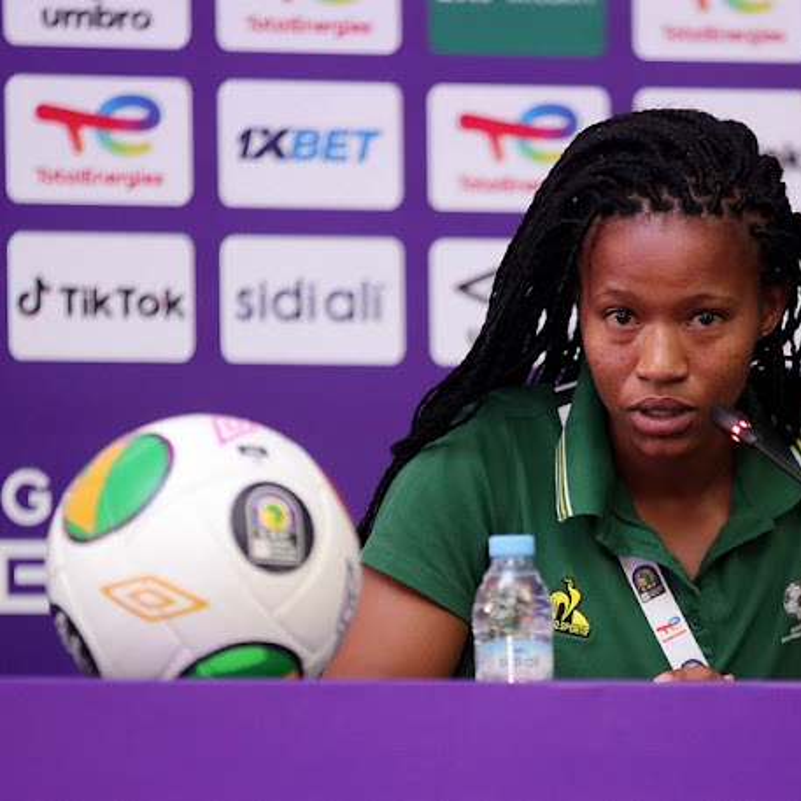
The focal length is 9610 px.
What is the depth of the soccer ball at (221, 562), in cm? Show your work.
Endpoints: (45, 558), (360, 558)
True span: about 22.3 cm
Apparent span = 360 - 45 = 315 px
Depth = focal length * true span / apparent span = 9610 * 22.3 / 315 = 680.3 cm
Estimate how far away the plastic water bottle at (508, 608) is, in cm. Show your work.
Endpoints: (512, 534), (512, 683)
True span: about 11.0 cm
Apparent span = 683 - 534 = 149 px
Depth = focal length * true span / apparent span = 9610 * 11.0 / 149 = 709.5 cm
